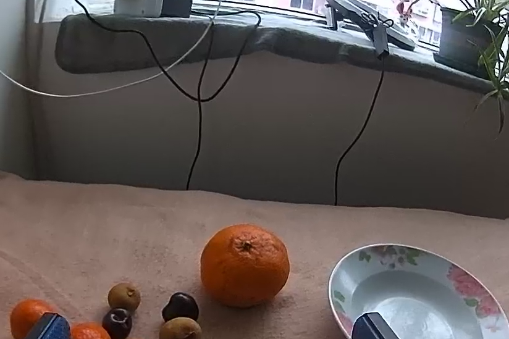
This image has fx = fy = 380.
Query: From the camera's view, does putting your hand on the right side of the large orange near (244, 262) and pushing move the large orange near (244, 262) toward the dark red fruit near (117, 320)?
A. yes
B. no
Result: A
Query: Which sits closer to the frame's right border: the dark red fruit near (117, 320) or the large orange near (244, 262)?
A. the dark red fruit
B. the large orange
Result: B
